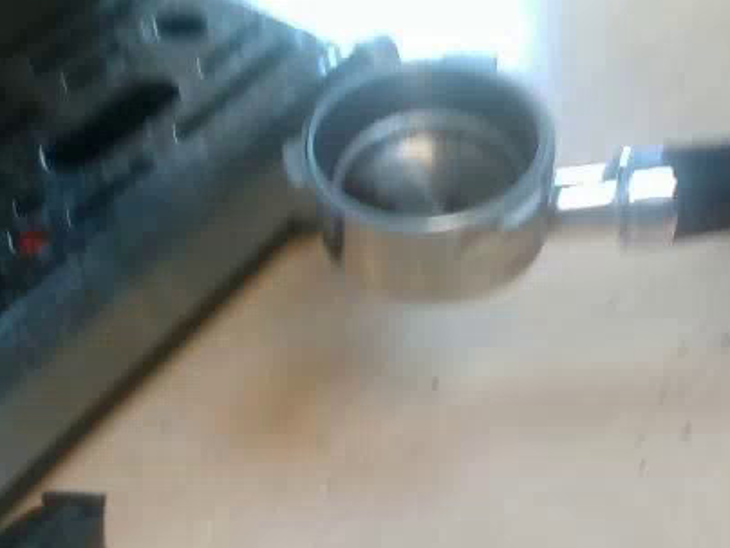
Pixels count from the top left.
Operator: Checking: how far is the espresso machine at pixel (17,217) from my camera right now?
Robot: about 34.5 centimetres
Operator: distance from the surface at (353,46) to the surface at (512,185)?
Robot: about 12.9 centimetres
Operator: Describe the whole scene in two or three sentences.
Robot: A silver portafilter with a dark handle is seen above a pale, light-brown surface. To the left is a metal unit with a dark, slotted top and a small red spot, and bright light comes in at the top. The picture is rather blurry.
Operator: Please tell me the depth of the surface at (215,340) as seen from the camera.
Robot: about 38.1 centimetres
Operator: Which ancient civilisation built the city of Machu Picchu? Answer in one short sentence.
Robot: Machu Picchu was built by the Inca.
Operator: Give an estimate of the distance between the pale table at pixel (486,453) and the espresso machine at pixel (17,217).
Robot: about 16.3 centimetres
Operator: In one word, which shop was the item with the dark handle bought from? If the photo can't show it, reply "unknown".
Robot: Unknown
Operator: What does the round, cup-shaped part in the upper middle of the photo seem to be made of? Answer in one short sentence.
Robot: It seems to be made of shiny metal.
